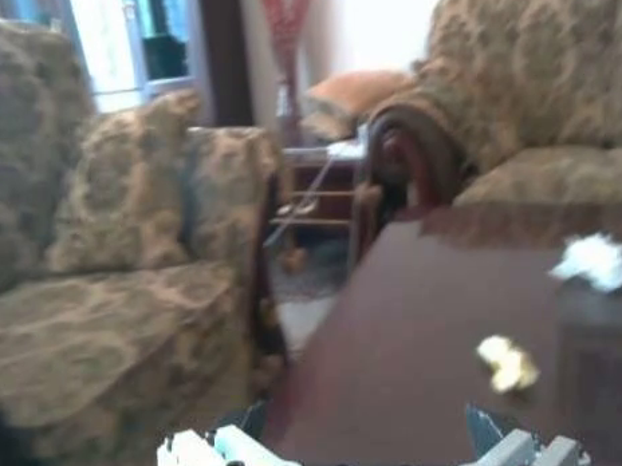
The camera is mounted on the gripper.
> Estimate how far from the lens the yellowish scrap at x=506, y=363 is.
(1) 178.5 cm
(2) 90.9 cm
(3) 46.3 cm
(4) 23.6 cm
(3) 46.3 cm
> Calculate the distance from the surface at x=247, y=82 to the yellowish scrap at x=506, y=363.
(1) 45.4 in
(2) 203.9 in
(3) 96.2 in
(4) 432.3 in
(3) 96.2 in
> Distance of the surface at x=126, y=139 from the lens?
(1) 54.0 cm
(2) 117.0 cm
(2) 117.0 cm
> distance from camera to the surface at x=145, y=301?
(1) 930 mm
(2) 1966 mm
(1) 930 mm
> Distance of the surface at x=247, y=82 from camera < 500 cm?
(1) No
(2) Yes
(2) Yes
